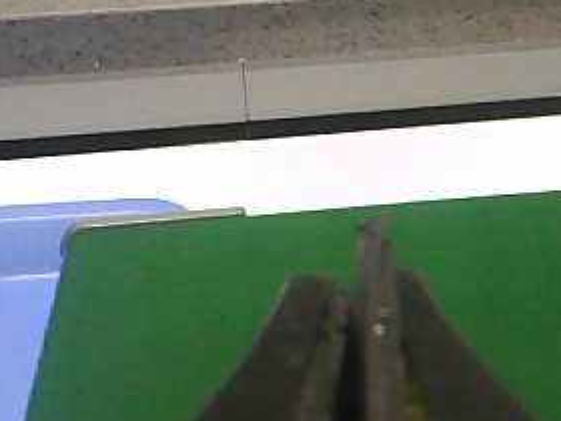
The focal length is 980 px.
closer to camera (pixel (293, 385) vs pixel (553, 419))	Pixel (293, 385)
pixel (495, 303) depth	38.4 cm
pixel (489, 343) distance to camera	36.8 cm
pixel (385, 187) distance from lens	56.2 cm
